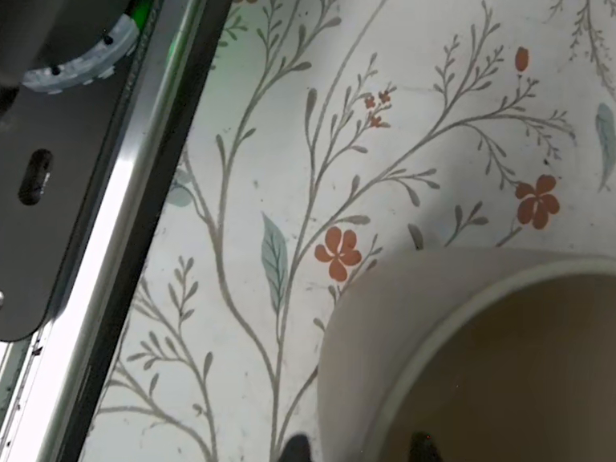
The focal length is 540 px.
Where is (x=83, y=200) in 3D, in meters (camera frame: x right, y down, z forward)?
(-0.067, -0.010, 0.172)

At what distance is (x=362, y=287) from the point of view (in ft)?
0.571

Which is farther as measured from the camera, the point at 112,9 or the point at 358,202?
the point at 358,202

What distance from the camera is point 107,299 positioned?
181 millimetres

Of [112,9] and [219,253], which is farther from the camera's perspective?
[219,253]

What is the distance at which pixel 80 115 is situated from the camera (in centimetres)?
17.0

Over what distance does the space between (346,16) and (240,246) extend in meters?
0.084

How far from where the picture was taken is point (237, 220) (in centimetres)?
18.4

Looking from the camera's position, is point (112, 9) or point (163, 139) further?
point (163, 139)

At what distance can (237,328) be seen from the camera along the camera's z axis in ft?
0.611

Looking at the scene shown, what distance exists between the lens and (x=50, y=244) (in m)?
0.171

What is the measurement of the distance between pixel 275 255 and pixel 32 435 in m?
0.088

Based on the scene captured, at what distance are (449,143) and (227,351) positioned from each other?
0.333 ft

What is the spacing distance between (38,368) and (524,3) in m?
0.204

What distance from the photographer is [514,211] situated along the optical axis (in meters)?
0.195

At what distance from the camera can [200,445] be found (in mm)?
187

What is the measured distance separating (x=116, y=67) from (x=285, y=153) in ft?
0.192

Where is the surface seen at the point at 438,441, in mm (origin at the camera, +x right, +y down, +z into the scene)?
(44, 64, 185)

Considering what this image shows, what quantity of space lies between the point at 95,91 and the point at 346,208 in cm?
8.7

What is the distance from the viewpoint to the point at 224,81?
181 millimetres

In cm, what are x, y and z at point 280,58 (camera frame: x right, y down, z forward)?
(-0.9, -5.7, 18.2)
